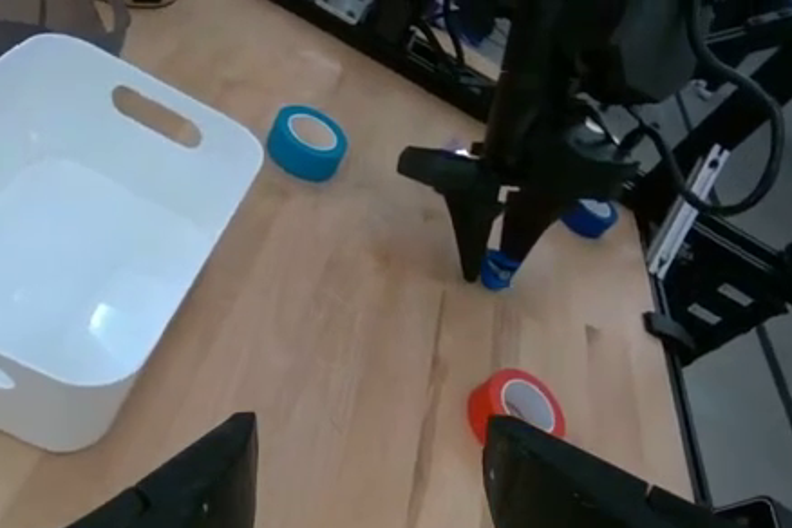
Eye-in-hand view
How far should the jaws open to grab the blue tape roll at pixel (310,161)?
It measures about 5.9cm.
